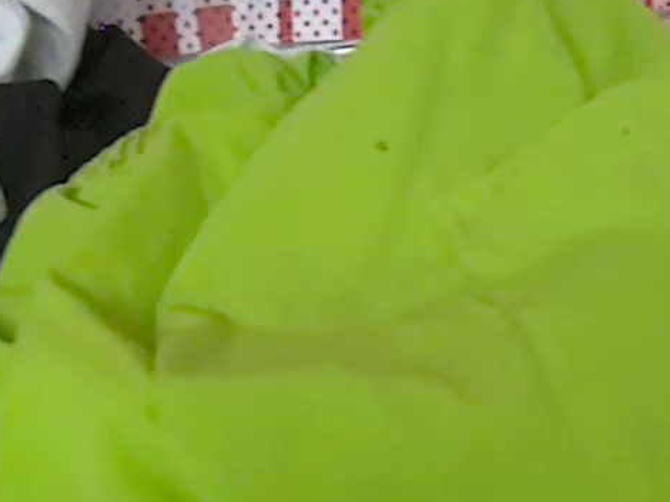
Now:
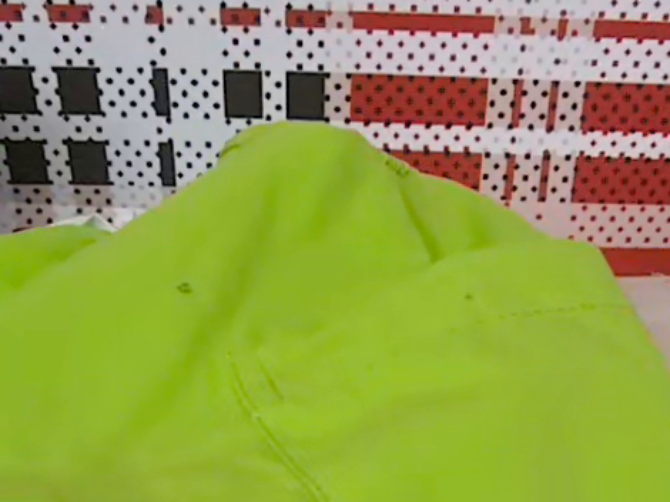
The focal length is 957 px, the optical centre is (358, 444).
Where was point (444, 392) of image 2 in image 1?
[613, 231]
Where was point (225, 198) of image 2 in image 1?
[400, 44]
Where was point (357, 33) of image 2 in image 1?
out of view
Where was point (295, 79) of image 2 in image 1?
out of view
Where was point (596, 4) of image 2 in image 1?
out of view
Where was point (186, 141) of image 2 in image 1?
out of view
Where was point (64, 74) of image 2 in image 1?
out of view
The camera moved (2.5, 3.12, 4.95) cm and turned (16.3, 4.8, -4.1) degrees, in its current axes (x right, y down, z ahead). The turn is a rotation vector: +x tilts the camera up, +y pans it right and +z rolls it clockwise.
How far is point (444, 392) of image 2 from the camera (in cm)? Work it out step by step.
Same point in image 1: (613, 231)
Lens distortion: small, but non-square pixels can throw off triangulation
Depth ≈ 18.0 cm
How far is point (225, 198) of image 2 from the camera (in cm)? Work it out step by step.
Same point in image 1: (400, 44)
Lens distortion: small, but non-square pixels can throw off triangulation
Depth ≈ 22.7 cm
